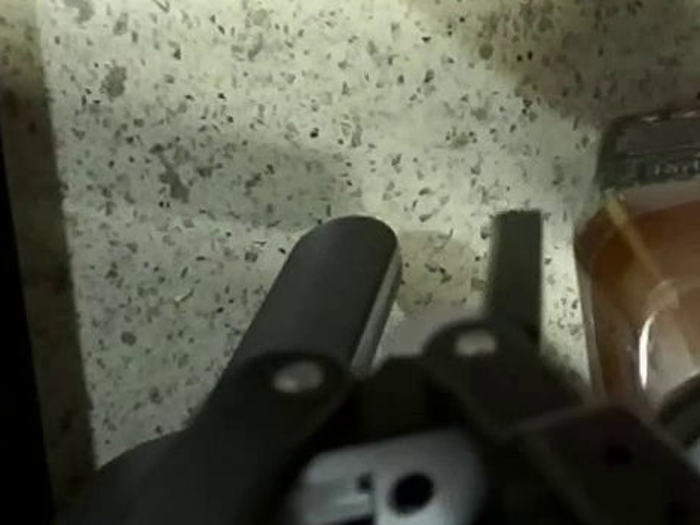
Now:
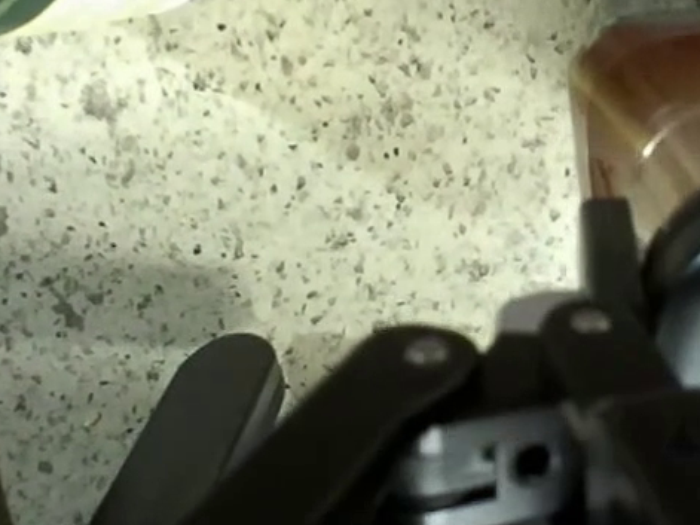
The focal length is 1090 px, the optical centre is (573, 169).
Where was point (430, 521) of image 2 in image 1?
on the gripper
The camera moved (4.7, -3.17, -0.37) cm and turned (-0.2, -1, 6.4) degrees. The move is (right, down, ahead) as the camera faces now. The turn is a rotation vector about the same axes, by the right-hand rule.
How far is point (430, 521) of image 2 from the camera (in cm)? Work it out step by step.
In image 1: it moves with the camera, so can't triangulate
Estimated depth ≈ 11.6 cm
